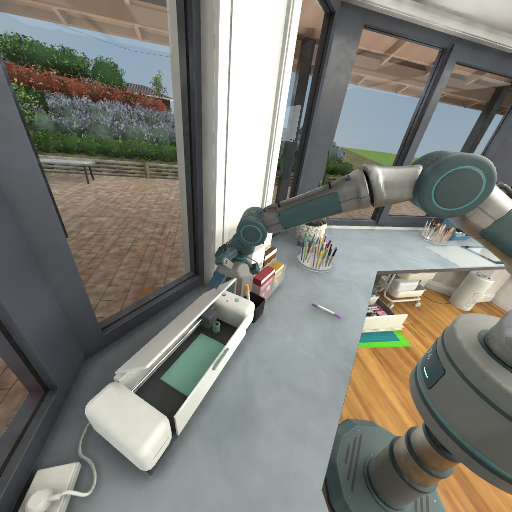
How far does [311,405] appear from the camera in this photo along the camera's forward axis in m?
0.680

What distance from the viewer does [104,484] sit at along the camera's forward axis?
488 millimetres

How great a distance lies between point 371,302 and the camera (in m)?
2.156

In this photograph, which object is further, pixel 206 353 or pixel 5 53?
pixel 5 53

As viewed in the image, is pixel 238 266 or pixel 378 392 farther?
pixel 378 392

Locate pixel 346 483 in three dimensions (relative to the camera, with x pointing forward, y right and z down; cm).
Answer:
(93.7, 39.7, 99.8)

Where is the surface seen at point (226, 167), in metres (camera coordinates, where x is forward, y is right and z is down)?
(0.835, -0.115, -0.346)

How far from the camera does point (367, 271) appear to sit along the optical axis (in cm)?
143.3

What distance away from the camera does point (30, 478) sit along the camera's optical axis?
1.585ft

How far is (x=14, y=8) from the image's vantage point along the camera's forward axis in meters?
2.224

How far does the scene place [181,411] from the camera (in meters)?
0.514

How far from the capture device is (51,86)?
317.35 inches

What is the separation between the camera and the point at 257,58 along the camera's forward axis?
803 mm

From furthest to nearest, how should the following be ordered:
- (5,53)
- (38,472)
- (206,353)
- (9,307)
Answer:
(5,53)
(206,353)
(38,472)
(9,307)

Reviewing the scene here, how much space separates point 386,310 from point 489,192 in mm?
2059

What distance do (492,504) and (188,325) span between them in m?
1.818

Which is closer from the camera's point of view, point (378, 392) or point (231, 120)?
point (231, 120)

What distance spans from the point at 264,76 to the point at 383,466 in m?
1.666

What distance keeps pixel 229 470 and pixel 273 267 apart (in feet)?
2.501

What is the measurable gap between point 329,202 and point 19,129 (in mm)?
627

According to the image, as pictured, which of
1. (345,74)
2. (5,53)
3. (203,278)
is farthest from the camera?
(5,53)

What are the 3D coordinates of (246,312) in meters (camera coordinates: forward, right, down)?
(0.804, -0.036, 0.213)

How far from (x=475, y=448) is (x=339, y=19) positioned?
2.081 m
